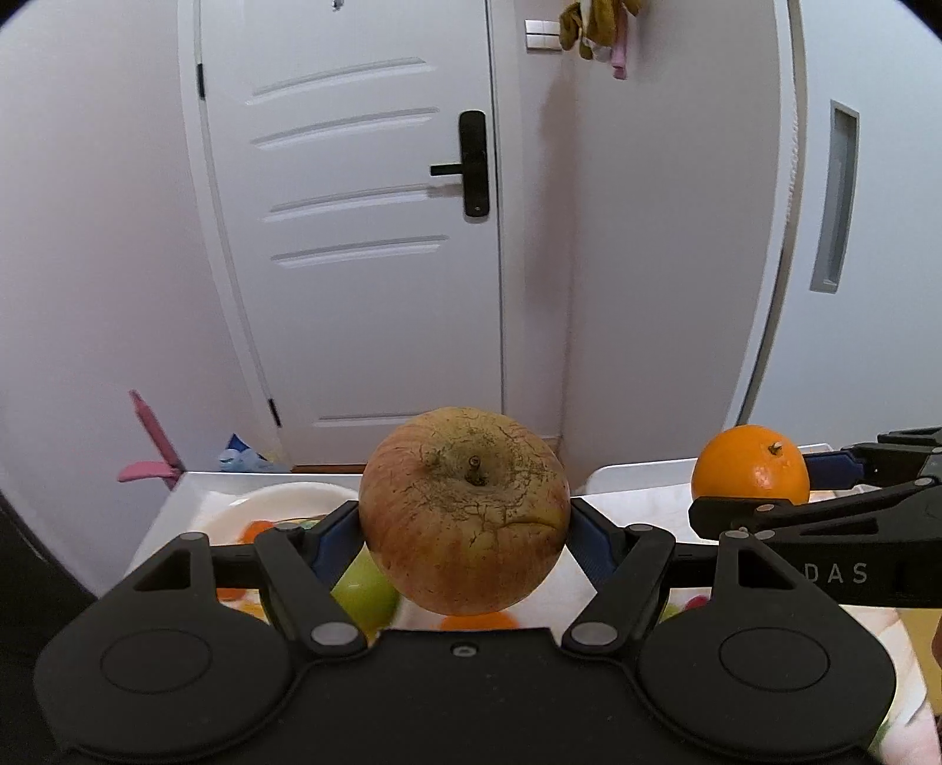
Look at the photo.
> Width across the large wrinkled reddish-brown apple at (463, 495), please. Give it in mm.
about 63mm
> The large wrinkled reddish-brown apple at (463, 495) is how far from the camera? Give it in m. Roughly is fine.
about 0.12m
